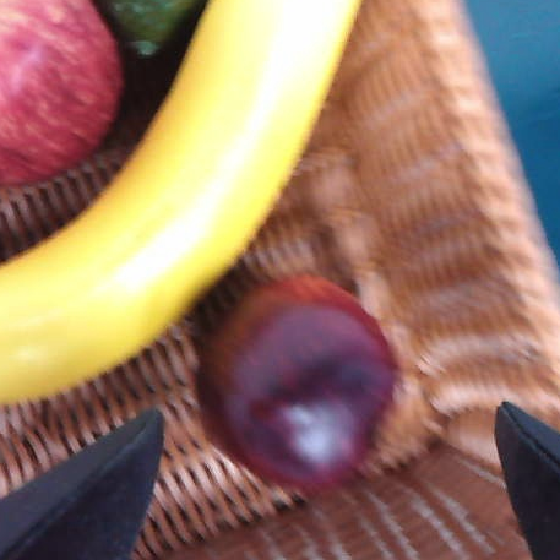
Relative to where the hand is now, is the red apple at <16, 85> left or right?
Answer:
left
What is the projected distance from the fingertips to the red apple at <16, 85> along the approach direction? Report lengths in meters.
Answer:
0.044 meters
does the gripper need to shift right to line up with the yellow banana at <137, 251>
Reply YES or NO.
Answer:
NO
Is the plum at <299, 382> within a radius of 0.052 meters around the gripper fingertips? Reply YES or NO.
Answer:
YES
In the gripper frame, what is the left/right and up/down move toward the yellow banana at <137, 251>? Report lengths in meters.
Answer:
0.056 meters to the left, 0.025 meters up
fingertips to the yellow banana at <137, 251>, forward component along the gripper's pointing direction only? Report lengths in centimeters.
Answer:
4.7 centimeters
